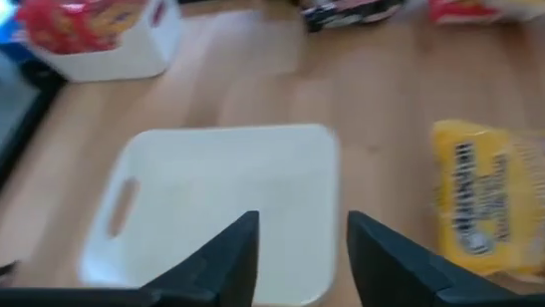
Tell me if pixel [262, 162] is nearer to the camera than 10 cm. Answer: No.
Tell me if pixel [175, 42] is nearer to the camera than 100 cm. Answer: Yes.
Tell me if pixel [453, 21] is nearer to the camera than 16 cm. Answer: No.
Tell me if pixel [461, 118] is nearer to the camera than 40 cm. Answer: Yes.
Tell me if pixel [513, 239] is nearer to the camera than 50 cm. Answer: Yes.
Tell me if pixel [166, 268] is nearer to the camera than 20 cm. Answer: No.
